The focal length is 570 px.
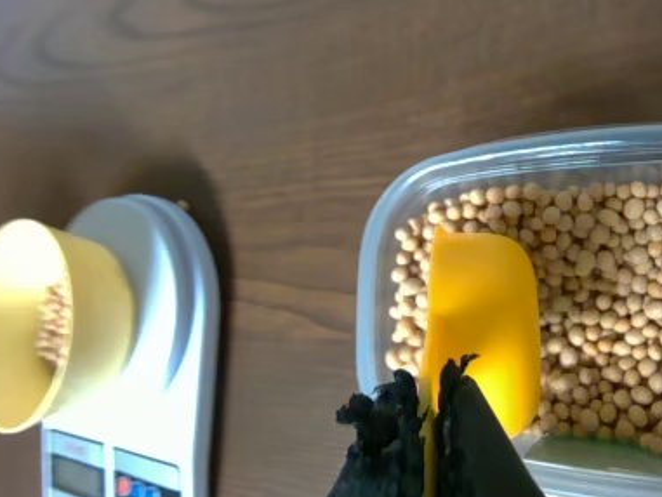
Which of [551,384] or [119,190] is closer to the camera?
[551,384]

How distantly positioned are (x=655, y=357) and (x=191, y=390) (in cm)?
25.8

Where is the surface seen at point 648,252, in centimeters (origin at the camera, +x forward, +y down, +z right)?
(18.5, 0.2, 11.2)

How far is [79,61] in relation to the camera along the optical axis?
0.506m

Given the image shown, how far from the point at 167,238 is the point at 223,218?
0.130 ft

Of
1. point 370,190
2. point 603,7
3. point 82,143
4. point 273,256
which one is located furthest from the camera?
point 82,143

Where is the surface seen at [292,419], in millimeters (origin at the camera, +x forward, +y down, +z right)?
(328, 96, -20)

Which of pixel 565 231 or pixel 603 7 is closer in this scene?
pixel 565 231

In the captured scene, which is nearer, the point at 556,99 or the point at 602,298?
the point at 602,298

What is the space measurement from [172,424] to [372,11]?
0.270 meters

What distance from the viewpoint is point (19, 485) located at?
0.490 meters

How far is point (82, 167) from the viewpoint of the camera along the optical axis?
1.590ft

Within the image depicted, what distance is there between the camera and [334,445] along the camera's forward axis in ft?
1.016

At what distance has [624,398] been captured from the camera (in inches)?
7.26

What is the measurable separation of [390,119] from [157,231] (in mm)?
156

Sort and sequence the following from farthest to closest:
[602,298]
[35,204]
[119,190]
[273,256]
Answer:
[35,204] → [119,190] → [273,256] → [602,298]

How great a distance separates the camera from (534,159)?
0.189 m

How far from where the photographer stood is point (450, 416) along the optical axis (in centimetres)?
7.9

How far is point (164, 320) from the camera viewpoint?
34.6 cm

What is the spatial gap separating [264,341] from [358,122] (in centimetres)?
14.0

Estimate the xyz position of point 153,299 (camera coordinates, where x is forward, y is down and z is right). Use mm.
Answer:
(351, 30, -102)

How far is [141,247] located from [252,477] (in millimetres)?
151

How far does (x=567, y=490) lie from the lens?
17.7cm
